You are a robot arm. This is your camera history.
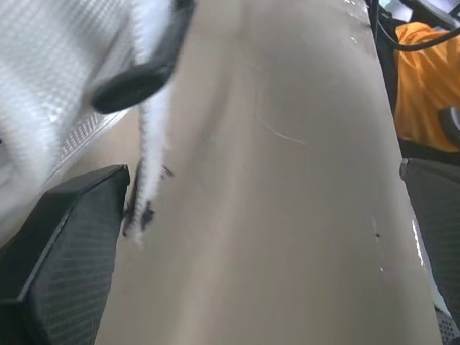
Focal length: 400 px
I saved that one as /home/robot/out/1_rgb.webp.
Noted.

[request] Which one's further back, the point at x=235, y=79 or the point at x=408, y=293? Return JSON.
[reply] {"value": "point at x=235, y=79"}
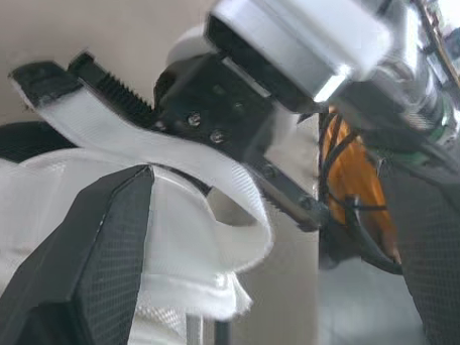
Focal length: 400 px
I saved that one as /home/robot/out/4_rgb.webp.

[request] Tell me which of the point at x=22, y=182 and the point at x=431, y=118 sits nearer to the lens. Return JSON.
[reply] {"value": "point at x=22, y=182"}
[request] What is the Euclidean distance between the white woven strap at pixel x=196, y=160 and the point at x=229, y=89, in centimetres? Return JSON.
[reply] {"value_cm": 3.0}
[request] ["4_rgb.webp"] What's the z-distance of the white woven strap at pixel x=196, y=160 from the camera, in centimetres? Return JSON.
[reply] {"value_cm": 12.5}
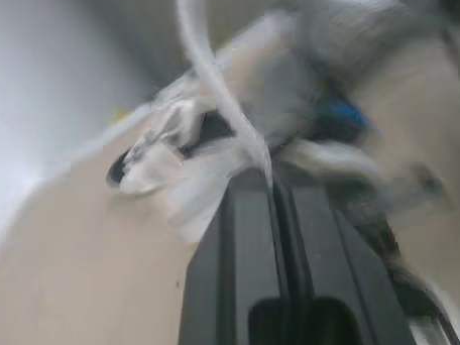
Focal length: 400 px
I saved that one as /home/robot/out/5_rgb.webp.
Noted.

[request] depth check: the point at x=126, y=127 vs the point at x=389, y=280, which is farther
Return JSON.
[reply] {"value": "point at x=126, y=127"}
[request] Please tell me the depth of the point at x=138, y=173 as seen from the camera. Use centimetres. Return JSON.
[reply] {"value_cm": 51.8}
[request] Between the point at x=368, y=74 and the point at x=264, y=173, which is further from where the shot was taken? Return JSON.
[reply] {"value": "point at x=368, y=74"}
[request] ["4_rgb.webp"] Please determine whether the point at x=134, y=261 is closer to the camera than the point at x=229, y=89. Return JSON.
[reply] {"value": true}
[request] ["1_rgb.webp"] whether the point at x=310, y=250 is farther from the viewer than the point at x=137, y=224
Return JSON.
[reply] {"value": true}
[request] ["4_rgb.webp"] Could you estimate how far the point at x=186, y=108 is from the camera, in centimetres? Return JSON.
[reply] {"value_cm": 13.6}
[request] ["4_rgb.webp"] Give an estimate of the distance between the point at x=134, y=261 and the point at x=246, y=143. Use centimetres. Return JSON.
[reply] {"value_cm": 6.4}
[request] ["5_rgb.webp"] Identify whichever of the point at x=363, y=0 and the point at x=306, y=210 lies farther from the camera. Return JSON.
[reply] {"value": "point at x=363, y=0"}
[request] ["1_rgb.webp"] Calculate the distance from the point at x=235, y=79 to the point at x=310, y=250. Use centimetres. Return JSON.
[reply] {"value_cm": 9.3}
